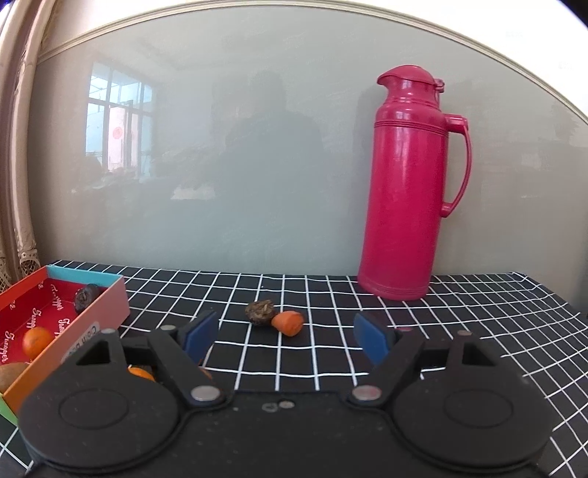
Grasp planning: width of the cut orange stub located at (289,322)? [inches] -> 1.3 in.
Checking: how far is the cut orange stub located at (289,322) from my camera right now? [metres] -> 0.319 m.
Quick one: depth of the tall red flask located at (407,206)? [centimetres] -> 39.2 cm.
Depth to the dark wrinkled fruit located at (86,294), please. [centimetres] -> 29.9 cm.
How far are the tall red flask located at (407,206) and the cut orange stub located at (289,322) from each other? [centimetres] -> 25.0 cm.
